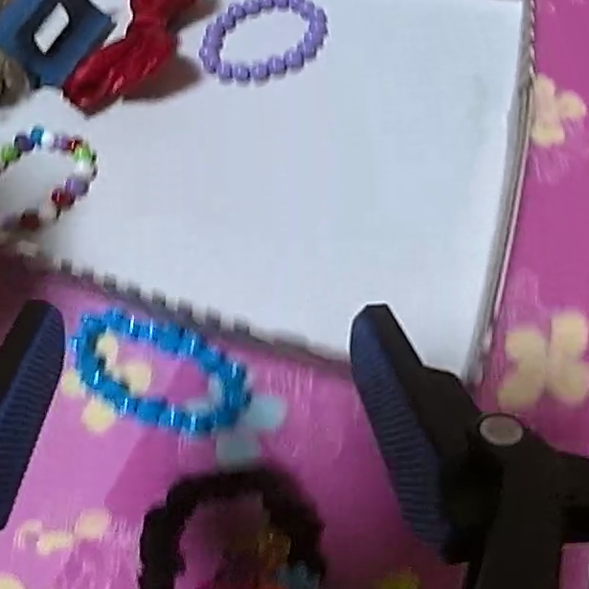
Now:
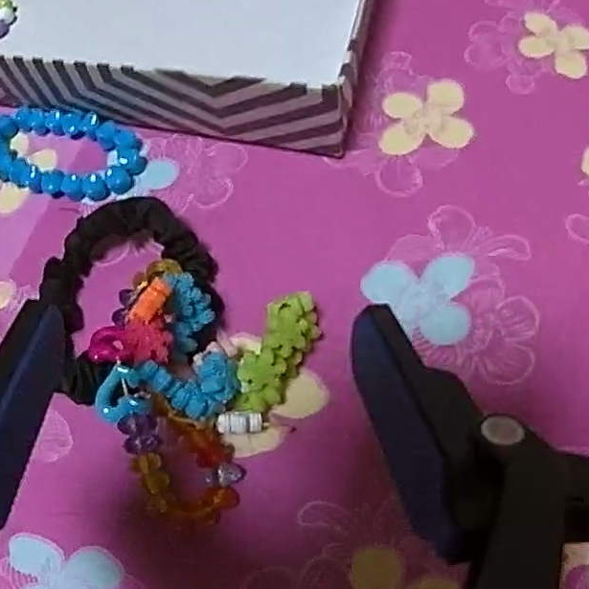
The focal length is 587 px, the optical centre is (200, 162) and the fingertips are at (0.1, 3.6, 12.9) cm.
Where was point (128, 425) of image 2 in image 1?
out of view
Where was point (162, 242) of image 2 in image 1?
[269, 508]
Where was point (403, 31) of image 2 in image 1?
[531, 242]
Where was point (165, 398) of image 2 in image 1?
out of view
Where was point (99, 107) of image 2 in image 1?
[201, 334]
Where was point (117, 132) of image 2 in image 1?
[220, 357]
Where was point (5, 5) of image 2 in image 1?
[83, 154]
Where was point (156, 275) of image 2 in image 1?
[263, 547]
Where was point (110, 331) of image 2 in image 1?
out of view
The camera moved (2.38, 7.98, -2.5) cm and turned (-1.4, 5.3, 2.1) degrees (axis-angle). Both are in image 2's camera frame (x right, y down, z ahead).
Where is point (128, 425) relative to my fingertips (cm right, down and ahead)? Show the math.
Match in image 1: out of view, so can't triangulate
Depth by eye: about 16.2 cm
Right of the camera: about -2.2 cm
Down from the camera: about 7.9 cm
From the fingertips = (right, down, depth) - fingertips = (-2.2, 7.9, 16.2) - (0.1, 3.6, 12.9) = (-2.3, 4.3, 3.3) cm
Between the fingers? no
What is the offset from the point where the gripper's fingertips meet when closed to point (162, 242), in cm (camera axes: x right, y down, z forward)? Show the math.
Match in image 1: (269, 508)
Lens distortion: too large to triangulate
Depth by eye: about 19.0 cm
Right of the camera = (x - centre x) * depth / focal length = (162 - 200) * 19.0 / 587 = -1.2 cm
Down from the camera = (y - centre y) * depth / focal length = (242 - 162) * 19.0 / 587 = 2.6 cm
From the fingertips = (right, down, depth) - fingertips = (-1.2, 2.6, 19.0) - (0.1, 3.6, 12.9) = (-1.3, -1.0, 6.1) cm
Between the fingers? no
